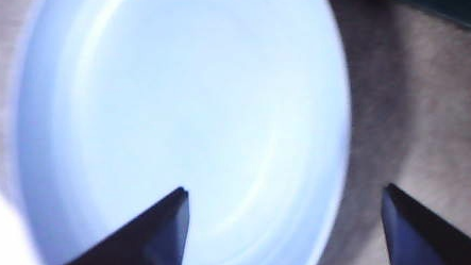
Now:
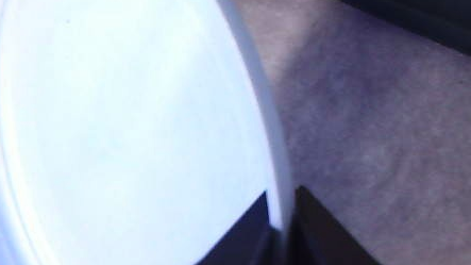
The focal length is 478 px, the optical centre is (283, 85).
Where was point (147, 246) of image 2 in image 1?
out of view
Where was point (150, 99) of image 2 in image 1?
out of view
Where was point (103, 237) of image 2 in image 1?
out of view
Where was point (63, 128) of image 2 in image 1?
out of view
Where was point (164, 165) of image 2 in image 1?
out of view
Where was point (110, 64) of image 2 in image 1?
out of view
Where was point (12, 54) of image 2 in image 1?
out of view
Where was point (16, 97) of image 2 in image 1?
out of view
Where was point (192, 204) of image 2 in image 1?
out of view
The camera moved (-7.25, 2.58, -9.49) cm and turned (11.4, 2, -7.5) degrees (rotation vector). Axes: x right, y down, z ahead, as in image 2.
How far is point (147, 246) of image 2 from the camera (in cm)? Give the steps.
Match in image 1: out of view, so can't triangulate
Depth: about 16.3 cm
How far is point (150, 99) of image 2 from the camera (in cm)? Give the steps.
Match in image 1: out of view, so can't triangulate
Depth: about 15.8 cm
